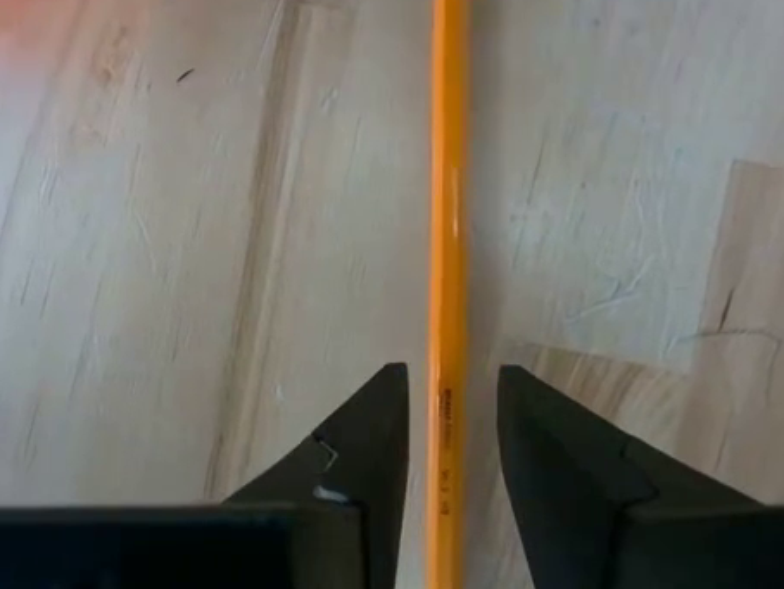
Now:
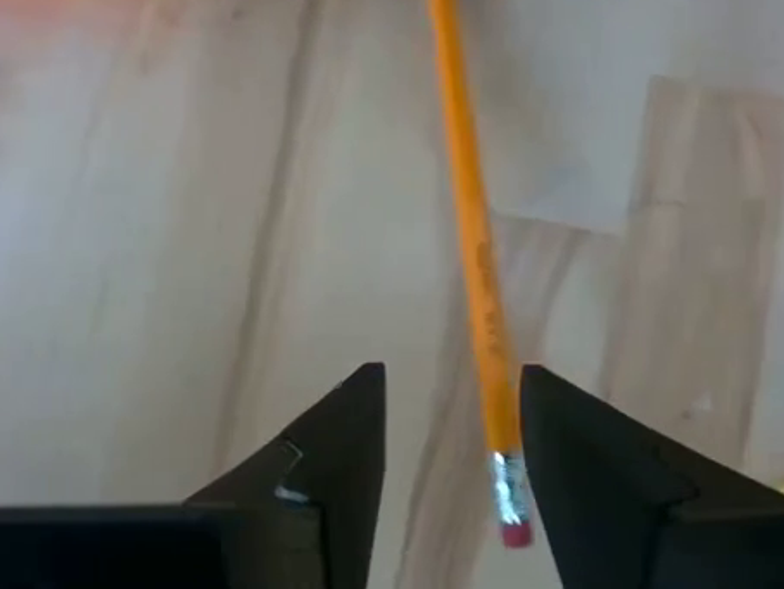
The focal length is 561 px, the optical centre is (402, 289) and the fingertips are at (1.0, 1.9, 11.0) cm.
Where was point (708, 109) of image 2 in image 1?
out of view
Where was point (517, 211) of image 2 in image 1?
[550, 341]
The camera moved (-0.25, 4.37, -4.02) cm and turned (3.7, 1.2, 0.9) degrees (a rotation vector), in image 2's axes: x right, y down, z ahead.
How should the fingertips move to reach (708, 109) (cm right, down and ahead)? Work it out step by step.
In image 1: out of view, so can't triangulate
Depth ≈ 17.7 cm
Right of the camera = (x - centre x) * depth / focal length = (708 - 402) * 17.7 / 561 = 9.7 cm
Down from the camera = (y - centre y) * depth / focal length = (109 - 289) * 17.7 / 561 = -5.7 cm
From the fingertips = (right, down, depth) - fingertips = (9.7, -5.7, 17.7) - (1.0, 1.9, 11.0) = (8.7, -7.6, 6.7) cm
Between the fingers? no
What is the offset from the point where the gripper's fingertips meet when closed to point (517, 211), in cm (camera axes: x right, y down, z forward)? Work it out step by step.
In image 1: (550, 341)
Lens distortion: small
Without the rotation = (550, 341) rotated by (-3.7, -1.2, -0.9) degrees = (540, 375)
Shift in y = 375 - 211 = 164 px
Pixels from centre = 375 - 289 = 86 px
Depth = (focal length * move down - pixels from centre * move ahead) / shift = (561 * 4.37 - 86 * (-4.02)) / 164 = (2451.57 - (-345.72)) / 164 = 2797.29 / 164 = 17.1 cm
Right of the camera = (x - centre x) * depth / focal length = (517 - 402) * 17.1 / 561 = 3.5 cm
Down from the camera = (y - centre y) * depth / focal length = (211 - 289) * 17.1 / 561 = -2.4 cm
From the fingertips = (right, down, depth) - fingertips = (3.5, -2.4, 17.1) - (1.0, 1.9, 11.0) = (2.5, -4.3, 6.1) cm
Between the fingers? no
